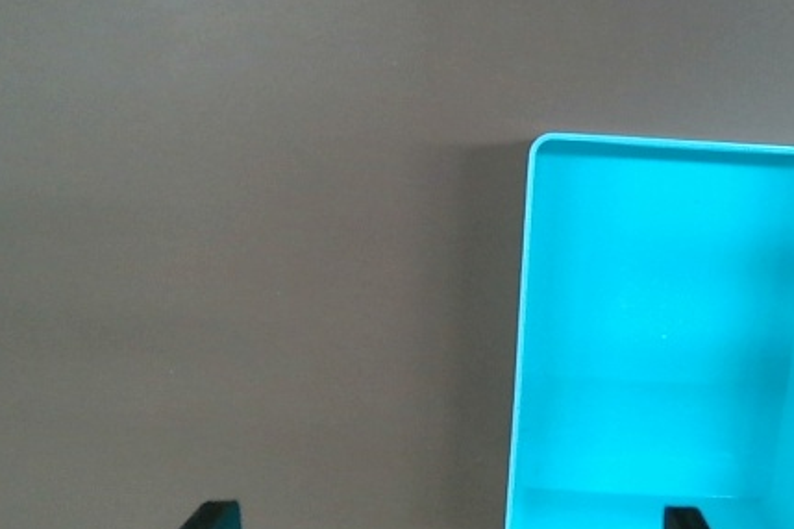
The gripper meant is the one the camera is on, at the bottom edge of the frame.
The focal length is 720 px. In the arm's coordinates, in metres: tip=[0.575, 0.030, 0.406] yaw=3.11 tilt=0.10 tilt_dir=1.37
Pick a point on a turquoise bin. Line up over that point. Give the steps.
Turquoise bin: at (706, 278)
Going straight down, the gripper lands at: (495, 228)
Error right in the picture ≈ 0.166 m
Error up in the picture ≈ -0.044 m
Picture right, in the arm's axes = (cos(yaw), sin(yaw)) = (cos(3.11), sin(3.11)) = (-1.000, 0.032)
Picture up, in the arm's axes = (-sin(yaw), cos(yaw)) = (-0.032, -1.000)
Move = error right × picture right + error up × picture up = 0.166 × (-1.000, 0.032) + (-0.044) × (-0.032, -1.000) = (-0.165, 0.049) m
Target = tip + move = (0.575, 0.030) + (-0.165, 0.049) = (0.410, 0.079) m
Length of the move = √((-0.165)² + 0.049²) = 0.172 m
Already lined up (within 0.02 m)? 0.172 ≥ 0.02, so no
